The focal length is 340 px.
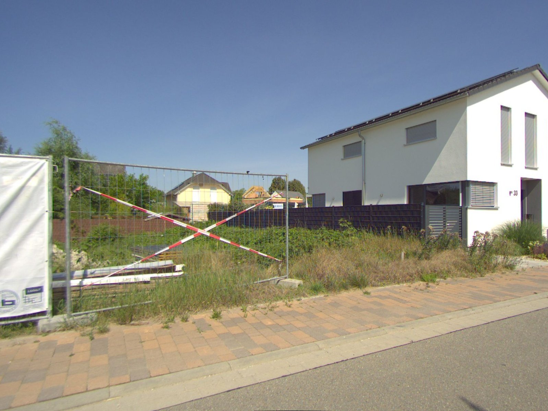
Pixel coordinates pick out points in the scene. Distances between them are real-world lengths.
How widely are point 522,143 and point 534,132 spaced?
1.06 metres

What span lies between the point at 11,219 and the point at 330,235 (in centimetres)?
762

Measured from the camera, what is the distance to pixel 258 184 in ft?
198

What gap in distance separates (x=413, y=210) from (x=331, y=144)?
9.09m

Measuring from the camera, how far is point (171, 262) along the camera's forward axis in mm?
6822

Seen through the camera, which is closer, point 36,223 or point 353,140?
point 36,223

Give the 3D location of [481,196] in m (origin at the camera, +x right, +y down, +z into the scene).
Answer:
(8.14, -0.36, 12.78)

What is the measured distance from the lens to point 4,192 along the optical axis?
381 cm

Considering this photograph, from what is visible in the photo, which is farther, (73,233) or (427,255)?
(73,233)

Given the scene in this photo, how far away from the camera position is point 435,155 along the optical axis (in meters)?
13.2

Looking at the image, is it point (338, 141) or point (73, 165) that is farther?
point (73, 165)

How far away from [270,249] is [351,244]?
11.1ft

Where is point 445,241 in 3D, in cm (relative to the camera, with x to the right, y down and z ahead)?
(451, 91, 862)

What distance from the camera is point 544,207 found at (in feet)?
48.6

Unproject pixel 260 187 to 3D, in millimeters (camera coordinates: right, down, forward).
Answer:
(-2264, -3104, 60213)

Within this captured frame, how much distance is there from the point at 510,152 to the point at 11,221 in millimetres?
16130

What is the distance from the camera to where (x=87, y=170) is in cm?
3213

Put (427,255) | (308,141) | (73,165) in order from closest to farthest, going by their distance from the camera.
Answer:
(427,255)
(308,141)
(73,165)

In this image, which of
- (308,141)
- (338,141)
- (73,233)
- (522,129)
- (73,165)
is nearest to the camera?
(522,129)

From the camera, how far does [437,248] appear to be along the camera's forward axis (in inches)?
342

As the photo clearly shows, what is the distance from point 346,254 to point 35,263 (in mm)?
5987

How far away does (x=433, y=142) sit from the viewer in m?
13.3

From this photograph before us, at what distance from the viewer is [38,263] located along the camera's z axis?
402 centimetres
